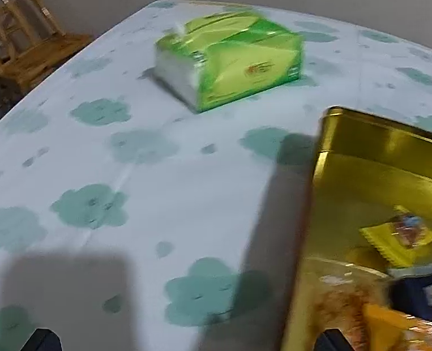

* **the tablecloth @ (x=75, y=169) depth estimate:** 28.3 centimetres
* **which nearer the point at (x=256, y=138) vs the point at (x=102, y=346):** the point at (x=102, y=346)
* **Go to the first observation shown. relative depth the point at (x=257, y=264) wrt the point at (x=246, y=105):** -12.2 centimetres
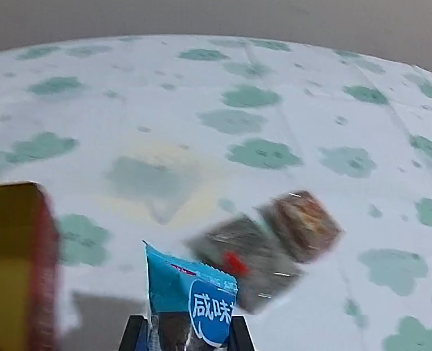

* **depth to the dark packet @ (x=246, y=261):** 21.1 centimetres
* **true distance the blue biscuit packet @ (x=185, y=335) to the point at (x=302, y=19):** 125.0 centimetres
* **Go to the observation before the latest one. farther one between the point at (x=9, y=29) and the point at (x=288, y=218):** the point at (x=9, y=29)
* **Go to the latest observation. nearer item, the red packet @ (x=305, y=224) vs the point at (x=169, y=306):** the point at (x=169, y=306)
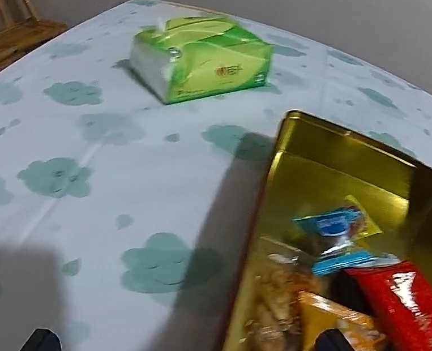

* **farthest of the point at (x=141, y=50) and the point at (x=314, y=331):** the point at (x=141, y=50)
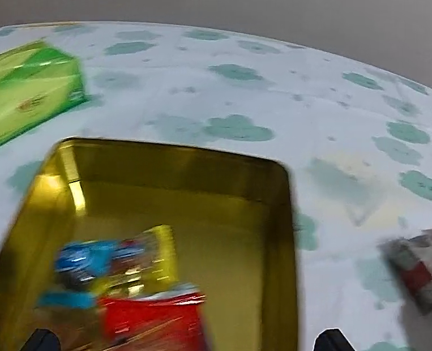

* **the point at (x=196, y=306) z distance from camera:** 18.7 centimetres
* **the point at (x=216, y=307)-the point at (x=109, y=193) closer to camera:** the point at (x=216, y=307)
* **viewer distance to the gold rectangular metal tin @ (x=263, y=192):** 27.1 centimetres
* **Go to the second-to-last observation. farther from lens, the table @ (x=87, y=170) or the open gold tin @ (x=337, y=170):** the open gold tin
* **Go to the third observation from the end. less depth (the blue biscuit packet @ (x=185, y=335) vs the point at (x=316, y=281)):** the blue biscuit packet @ (x=185, y=335)
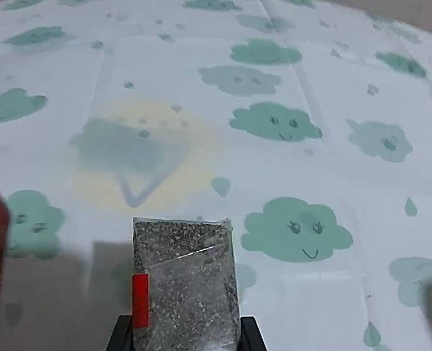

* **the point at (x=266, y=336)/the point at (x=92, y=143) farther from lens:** the point at (x=92, y=143)
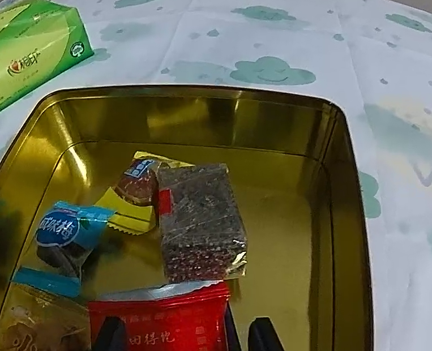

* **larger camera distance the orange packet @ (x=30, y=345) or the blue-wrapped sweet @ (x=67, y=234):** the blue-wrapped sweet
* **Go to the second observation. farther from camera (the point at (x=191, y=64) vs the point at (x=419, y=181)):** the point at (x=191, y=64)
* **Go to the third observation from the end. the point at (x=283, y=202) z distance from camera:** 24.6 centimetres
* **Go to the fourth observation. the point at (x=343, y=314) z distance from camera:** 22.3 centimetres
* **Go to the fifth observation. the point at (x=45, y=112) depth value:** 24.0 centimetres
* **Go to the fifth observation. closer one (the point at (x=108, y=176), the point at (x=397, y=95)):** the point at (x=108, y=176)
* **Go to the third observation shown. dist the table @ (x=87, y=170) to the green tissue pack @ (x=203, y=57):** 16.4 centimetres
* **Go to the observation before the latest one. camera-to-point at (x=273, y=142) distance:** 24.0 centimetres
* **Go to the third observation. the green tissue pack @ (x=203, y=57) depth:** 34.1 centimetres
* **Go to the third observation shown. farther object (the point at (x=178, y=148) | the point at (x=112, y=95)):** the point at (x=112, y=95)
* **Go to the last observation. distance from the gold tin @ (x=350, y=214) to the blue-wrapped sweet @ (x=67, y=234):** 13.3 centimetres
